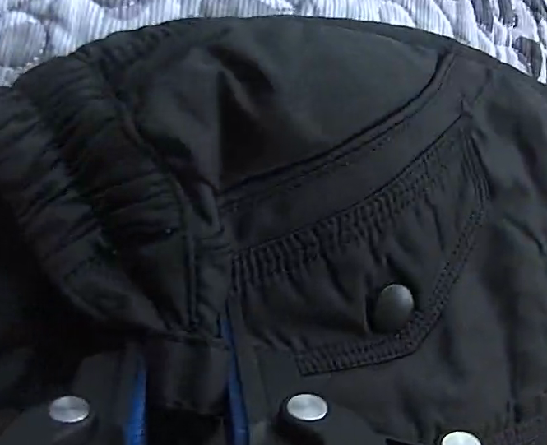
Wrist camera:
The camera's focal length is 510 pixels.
The spot at pixel (x=499, y=36) is how far from the camera?
[A] 40 centimeters
[B] 27 centimeters
[B]
What's the z-distance of the spot at pixel (x=302, y=402) from the camera?
[A] 17 centimeters
[B] 4 centimeters
[C] 8 centimeters
[C]
Work out how far the spot at pixel (x=450, y=34) is from the camera's viewpoint.
[A] 113 centimeters
[B] 26 centimeters
[C] 12 centimeters
[D] 54 centimeters
[B]
